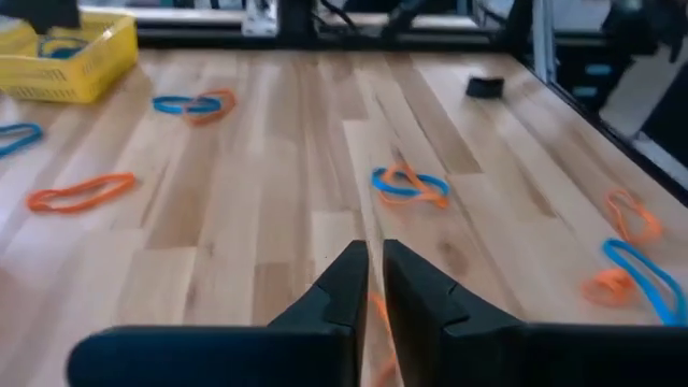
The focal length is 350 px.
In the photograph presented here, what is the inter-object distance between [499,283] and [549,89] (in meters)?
0.381

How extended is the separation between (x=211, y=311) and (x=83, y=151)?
0.232 metres

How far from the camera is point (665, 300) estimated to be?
0.253m

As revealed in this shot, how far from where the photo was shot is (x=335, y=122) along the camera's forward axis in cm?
40.2

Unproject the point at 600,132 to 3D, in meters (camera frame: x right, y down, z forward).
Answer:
(0.317, -0.079, 0.429)

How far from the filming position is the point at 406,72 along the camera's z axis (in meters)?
0.511

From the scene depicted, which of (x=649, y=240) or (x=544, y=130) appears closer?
(x=649, y=240)

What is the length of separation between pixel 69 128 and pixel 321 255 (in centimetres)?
30.8

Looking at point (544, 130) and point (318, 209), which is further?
point (544, 130)

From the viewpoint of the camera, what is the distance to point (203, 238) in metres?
0.270

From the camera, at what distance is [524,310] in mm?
242

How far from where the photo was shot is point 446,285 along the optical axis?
73 mm

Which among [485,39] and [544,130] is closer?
[544,130]

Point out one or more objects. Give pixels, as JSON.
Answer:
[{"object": "orange band", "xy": [378, 316]}]

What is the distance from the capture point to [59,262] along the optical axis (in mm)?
246

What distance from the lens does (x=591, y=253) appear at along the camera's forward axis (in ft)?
0.930

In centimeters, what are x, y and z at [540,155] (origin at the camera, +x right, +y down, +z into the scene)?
(21.3, -4.5, 38.0)

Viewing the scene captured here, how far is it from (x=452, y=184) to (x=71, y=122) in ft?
1.322
